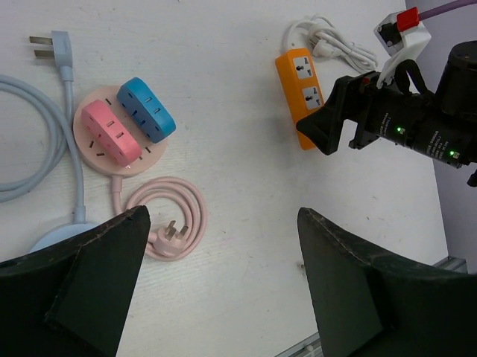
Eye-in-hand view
<question>After turning the image a quarter turn counterclockwise, would the orange power strip sit below or above the pink plug adapter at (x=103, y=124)?</question>
<answer>above</answer>
<question>Splitting the image down the middle, would the left piece hold less or more of the pink plug adapter than the right piece?</question>
<answer>more</answer>
<question>Suppose a hand presses on the camera-view right side of the orange power strip and shoves it sideways; will the orange power strip go away from the gripper or toward the gripper?</question>
<answer>toward the gripper</answer>
<question>To make the orange power strip as far from the camera as the pink plug adapter, which way would the orange power strip need to move, toward the camera or away from the camera?</question>
<answer>toward the camera</answer>
